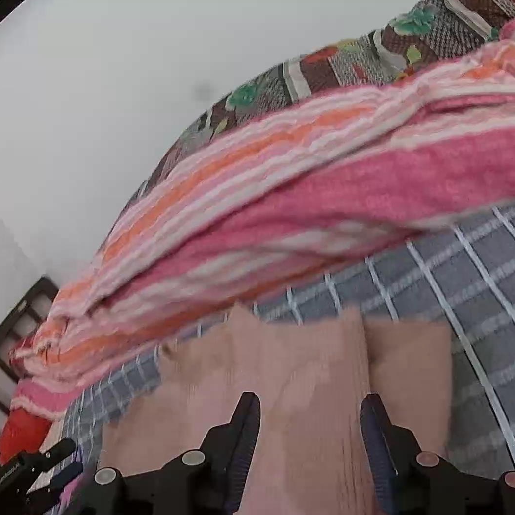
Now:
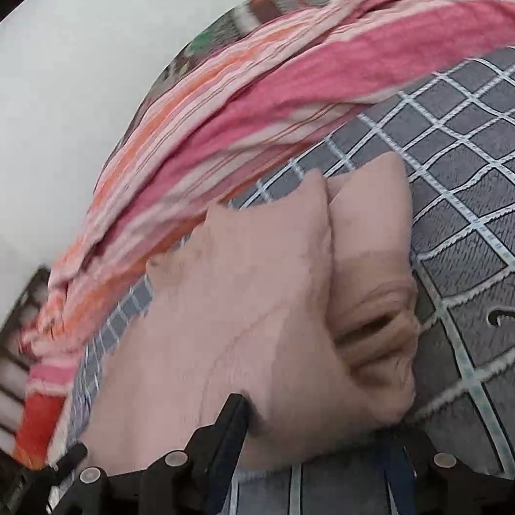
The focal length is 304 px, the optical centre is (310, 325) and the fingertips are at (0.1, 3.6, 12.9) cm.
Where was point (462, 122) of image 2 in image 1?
[514, 286]
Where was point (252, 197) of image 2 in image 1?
[280, 309]
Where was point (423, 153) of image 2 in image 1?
[469, 317]
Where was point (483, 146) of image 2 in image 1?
out of view
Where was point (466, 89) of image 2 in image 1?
out of view
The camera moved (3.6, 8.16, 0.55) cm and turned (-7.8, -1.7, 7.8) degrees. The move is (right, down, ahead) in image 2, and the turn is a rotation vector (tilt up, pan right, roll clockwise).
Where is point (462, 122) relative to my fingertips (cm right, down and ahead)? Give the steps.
Match in image 1: (514, 286)
Lens distortion: too large to triangulate
Depth ≈ 17.2 cm
Right of the camera ≈ 11.7 cm
Down from the camera ≈ -15.6 cm
From the fingertips = (right, down, depth) − fingertips = (11.7, -15.6, 17.2) − (0.1, 3.6, 12.9) = (11.6, -19.2, 4.3) cm
Is that point where the fingertips would close? no
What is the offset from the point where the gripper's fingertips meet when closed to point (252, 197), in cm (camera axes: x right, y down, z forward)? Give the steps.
Match in image 1: (280, 309)
Lens distortion: too large to triangulate
Depth ≈ 29.5 cm
Right of the camera ≈ -6.1 cm
Down from the camera ≈ -13.5 cm
From the fingertips = (right, down, depth) − fingertips = (-6.1, -13.5, 29.5) − (0.1, 3.6, 12.9) = (-6.2, -17.1, 16.6) cm
Is that point where the fingertips would close? no
